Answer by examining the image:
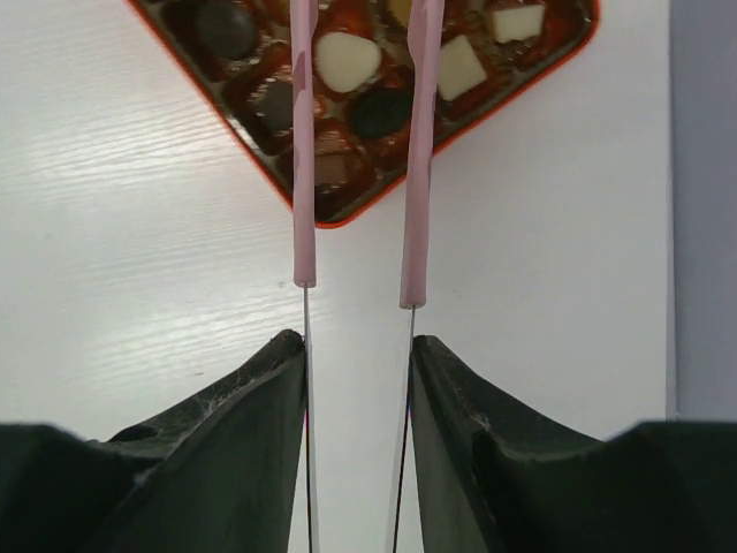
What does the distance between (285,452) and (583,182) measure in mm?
288

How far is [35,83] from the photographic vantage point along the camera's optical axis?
0.904 ft

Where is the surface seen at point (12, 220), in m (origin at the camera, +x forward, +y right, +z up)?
(0.296, -0.215, 0.034)

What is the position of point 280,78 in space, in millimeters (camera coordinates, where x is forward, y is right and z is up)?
(273, -49, 109)

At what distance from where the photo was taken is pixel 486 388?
0.307 feet

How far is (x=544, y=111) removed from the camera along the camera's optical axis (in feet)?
1.010

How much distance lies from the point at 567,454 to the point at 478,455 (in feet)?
0.068

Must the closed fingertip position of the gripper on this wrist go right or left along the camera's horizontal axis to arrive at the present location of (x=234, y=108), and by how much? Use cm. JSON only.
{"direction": "left", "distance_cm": 6.3}

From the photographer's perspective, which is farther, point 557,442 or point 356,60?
point 356,60

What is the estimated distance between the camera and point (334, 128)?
27.0 cm

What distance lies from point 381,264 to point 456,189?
68 millimetres

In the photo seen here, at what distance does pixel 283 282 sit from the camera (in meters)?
0.324

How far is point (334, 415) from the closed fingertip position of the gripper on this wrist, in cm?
22.4

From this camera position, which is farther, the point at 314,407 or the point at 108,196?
the point at 314,407

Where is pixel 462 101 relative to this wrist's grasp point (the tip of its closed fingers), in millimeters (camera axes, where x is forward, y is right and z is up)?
(120, 54, 112)

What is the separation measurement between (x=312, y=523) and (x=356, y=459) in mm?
67

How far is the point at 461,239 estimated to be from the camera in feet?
1.074

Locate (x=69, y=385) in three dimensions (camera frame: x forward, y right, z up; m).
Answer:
(0.331, -0.201, -0.073)

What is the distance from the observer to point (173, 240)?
30.9cm

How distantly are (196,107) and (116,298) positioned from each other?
13.2 centimetres

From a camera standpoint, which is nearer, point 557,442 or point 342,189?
point 557,442

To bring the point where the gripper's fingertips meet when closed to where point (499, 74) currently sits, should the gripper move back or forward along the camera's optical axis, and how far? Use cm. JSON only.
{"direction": "forward", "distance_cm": 11.3}

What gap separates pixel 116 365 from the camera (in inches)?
12.98

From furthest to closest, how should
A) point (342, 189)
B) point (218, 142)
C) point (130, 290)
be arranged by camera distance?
1. point (130, 290)
2. point (218, 142)
3. point (342, 189)

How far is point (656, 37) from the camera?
302 millimetres

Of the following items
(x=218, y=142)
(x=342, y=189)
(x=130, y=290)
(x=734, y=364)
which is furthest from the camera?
(x=734, y=364)

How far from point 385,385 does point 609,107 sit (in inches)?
9.25
